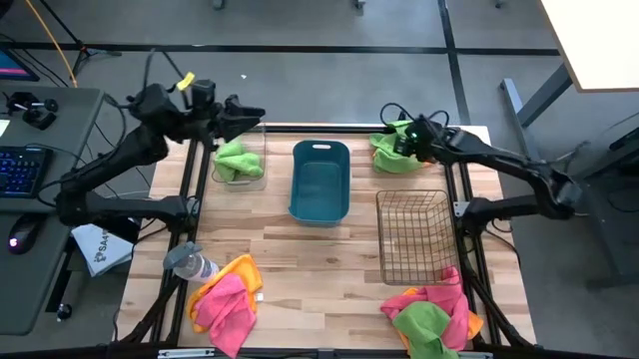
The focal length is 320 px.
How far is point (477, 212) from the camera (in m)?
0.890
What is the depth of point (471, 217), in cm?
91.4
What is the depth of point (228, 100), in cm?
68.2
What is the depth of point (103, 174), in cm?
64.7
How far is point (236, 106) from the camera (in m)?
0.657
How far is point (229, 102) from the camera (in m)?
0.698
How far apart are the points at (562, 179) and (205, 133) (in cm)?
75.6
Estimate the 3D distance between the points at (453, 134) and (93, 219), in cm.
87.9
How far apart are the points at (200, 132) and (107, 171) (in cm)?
24.5
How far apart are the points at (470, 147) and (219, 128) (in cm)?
56.5
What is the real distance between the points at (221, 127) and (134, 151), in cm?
19.6
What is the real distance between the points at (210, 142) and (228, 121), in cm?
5.9
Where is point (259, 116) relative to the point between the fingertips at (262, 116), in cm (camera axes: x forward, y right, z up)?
2.1, -1.0, 0.4
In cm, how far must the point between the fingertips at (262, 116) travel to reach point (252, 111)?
3.3
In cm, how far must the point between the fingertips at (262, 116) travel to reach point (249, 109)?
3.9
